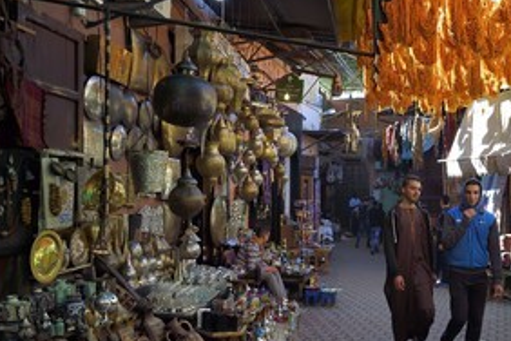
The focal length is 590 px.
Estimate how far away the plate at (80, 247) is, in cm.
450.0
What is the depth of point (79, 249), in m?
4.485
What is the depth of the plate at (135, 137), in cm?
575.0
